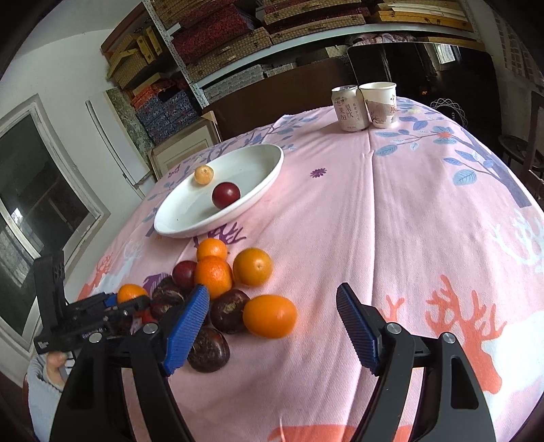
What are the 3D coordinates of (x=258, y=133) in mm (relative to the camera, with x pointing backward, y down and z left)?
(-537, -273, 41)

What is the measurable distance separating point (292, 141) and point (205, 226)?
280 mm

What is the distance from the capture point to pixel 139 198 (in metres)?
1.340

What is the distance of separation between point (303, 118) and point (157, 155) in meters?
1.272

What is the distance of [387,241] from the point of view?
170mm

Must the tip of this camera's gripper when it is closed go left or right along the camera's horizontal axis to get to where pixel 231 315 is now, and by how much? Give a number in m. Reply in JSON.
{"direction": "left", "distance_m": 0.036}

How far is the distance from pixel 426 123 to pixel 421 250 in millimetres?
284

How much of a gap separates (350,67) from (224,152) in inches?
33.82

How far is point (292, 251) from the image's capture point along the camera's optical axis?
21.2cm

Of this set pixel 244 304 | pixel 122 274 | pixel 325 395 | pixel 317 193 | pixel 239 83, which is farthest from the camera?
pixel 239 83

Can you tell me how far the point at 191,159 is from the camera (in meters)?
0.652

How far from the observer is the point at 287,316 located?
139 mm

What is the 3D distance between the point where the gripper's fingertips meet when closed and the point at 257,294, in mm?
69

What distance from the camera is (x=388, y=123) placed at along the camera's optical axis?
1.019ft

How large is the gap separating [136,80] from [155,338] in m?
1.865

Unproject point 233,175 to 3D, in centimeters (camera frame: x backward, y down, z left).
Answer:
(-40.3, -11.3, 7.9)

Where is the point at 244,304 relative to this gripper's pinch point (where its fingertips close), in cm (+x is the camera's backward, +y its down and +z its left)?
(-4.1, 2.6, 2.6)

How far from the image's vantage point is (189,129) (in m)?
1.175

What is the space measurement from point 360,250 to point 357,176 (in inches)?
4.78

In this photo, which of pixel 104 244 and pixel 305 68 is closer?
pixel 305 68

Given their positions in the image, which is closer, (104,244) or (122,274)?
(122,274)

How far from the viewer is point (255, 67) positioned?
0.937 meters

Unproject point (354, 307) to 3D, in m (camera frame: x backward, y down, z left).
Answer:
(-0.088, 0.035, -0.037)

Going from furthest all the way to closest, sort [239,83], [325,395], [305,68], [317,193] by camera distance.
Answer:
[239,83]
[305,68]
[317,193]
[325,395]

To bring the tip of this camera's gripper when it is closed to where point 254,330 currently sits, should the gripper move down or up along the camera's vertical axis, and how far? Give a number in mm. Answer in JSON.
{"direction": "down", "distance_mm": 37}

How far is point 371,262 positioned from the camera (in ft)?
0.535
